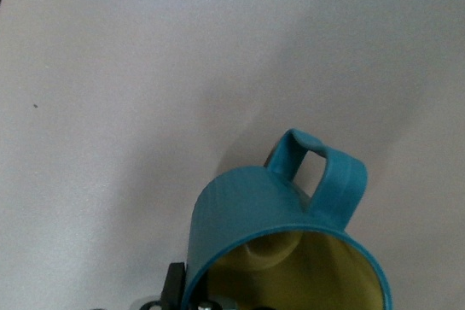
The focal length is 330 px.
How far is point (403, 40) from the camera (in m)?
0.20
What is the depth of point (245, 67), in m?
0.20
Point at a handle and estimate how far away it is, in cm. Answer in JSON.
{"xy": [339, 192], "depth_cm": 12.4}
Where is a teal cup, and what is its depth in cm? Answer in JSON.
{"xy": [270, 245], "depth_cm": 21.7}
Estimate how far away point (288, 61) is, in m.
0.20
